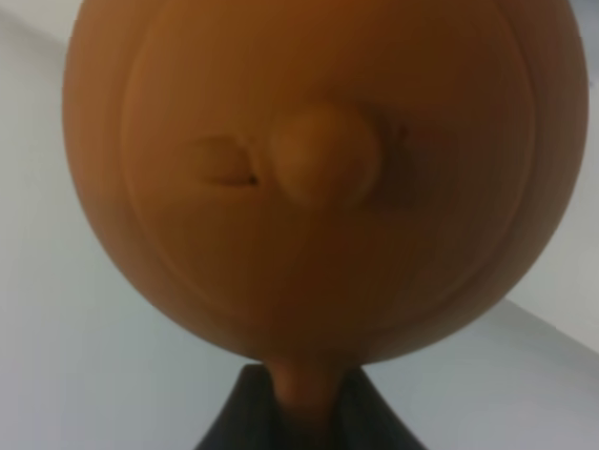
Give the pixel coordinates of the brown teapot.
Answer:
[323, 159]

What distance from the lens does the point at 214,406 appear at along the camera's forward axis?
1.348 feet

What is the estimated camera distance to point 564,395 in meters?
0.425

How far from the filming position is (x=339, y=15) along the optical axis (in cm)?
8.3

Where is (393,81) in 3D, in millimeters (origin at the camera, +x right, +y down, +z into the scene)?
(13, -19, 86)

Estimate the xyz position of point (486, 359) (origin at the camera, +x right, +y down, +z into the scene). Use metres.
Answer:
(0.122, 0.088, 0.423)

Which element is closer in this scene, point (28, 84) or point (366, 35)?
point (366, 35)

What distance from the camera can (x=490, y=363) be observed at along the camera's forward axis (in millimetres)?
423

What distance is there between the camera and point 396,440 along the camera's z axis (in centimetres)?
9.1

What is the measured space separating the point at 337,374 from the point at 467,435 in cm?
35.5

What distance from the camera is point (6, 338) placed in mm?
393

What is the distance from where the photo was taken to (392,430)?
0.307ft

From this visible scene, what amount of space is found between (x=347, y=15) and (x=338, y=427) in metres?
0.064

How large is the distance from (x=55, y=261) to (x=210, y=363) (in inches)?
4.58

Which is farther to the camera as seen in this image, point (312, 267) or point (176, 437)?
point (176, 437)

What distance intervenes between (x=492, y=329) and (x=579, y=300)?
0.086 metres

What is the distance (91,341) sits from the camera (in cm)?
40.2

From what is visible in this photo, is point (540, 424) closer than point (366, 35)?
No
